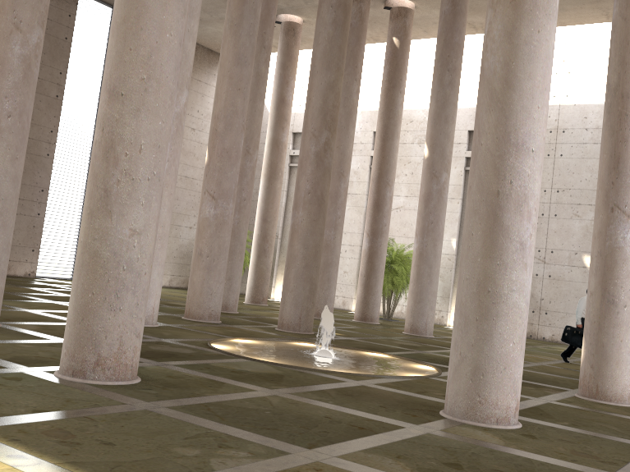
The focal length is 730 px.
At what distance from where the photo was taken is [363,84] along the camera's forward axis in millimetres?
30127

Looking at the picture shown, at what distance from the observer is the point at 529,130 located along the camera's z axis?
308 inches

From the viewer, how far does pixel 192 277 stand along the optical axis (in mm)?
16343

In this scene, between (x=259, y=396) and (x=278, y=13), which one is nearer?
(x=259, y=396)

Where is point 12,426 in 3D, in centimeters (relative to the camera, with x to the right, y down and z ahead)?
(-220, 139, 540)

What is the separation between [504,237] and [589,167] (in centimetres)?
1842

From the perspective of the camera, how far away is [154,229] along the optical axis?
25.7 ft

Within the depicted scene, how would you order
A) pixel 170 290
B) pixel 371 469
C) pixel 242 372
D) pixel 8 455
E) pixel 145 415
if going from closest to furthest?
1. pixel 8 455
2. pixel 371 469
3. pixel 145 415
4. pixel 242 372
5. pixel 170 290

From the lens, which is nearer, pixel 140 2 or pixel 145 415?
pixel 145 415

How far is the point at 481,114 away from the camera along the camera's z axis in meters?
8.06

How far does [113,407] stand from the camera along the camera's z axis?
21.1 feet

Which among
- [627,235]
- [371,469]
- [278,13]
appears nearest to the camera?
[371,469]

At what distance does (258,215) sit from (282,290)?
9.80 m

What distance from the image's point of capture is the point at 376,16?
82.9 feet

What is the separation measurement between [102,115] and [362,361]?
643 cm

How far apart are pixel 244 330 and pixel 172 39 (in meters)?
8.55

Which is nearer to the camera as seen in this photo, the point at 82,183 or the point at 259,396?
the point at 259,396

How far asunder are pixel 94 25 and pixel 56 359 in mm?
21430

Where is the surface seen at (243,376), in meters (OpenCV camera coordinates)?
(-0.88, 1.73, 9.07)

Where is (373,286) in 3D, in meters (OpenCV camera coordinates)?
(1.84, 1.58, 23.00)

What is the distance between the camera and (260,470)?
501 centimetres

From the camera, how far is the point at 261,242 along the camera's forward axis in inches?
1017

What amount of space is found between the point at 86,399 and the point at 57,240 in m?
21.3
